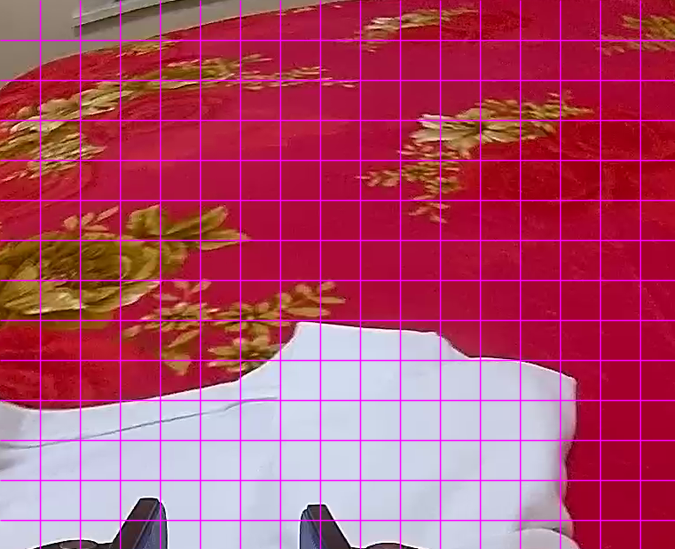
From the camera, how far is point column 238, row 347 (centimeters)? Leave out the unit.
41.1
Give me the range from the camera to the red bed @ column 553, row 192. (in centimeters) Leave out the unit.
55.3
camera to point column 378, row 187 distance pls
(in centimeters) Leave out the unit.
58.9
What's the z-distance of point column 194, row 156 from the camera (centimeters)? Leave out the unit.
71.7
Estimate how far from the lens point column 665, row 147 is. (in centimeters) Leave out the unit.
61.8
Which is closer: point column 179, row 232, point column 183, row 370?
point column 183, row 370
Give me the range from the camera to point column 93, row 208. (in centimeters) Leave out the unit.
64.0
